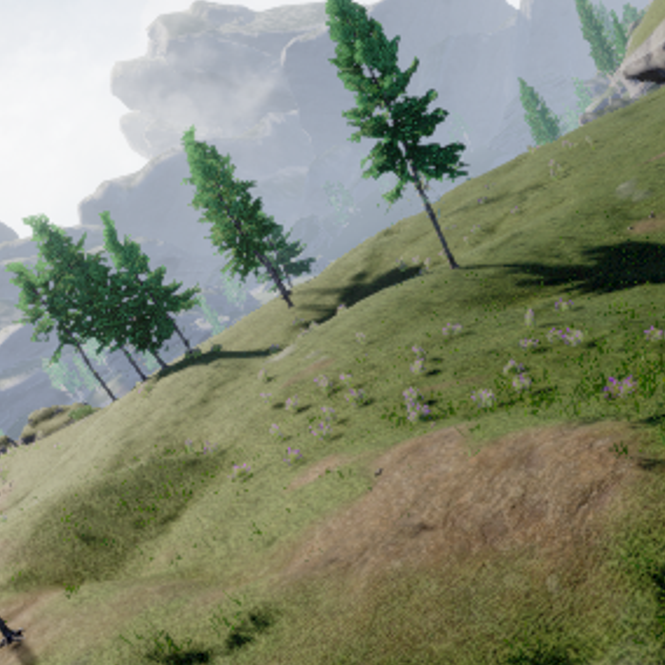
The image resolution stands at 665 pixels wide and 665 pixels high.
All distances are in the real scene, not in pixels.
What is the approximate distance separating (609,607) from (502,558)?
2168 mm

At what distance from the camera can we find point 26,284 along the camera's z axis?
5226 cm

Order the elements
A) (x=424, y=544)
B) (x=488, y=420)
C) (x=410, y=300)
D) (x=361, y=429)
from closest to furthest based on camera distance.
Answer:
(x=424, y=544) → (x=488, y=420) → (x=361, y=429) → (x=410, y=300)

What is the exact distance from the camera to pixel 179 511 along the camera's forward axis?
968 inches

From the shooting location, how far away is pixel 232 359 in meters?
40.1

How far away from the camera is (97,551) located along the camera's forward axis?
77.0 feet

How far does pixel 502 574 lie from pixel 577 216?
28.1 metres

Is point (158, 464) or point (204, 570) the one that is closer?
point (204, 570)

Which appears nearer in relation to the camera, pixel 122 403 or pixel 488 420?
pixel 488 420

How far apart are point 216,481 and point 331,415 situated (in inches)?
185

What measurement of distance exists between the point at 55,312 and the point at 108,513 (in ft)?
99.4

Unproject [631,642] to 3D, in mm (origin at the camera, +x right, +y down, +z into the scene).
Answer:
(4360, 4550, 10907)

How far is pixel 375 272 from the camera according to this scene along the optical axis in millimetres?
50397

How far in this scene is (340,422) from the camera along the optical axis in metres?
24.6

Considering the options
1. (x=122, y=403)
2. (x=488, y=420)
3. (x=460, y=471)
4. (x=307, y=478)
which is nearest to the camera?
(x=460, y=471)

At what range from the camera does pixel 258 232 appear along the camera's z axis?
49.9m

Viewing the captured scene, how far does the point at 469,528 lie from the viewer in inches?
562

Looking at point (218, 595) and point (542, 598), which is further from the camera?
point (218, 595)

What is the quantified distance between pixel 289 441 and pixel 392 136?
16949 millimetres

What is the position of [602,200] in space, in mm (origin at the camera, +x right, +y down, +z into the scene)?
(13595, -6603, 38062)

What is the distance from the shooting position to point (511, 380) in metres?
22.3

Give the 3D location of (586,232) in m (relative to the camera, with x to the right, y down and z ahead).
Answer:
(11.89, -4.61, 35.40)

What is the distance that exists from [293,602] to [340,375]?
13.9 metres
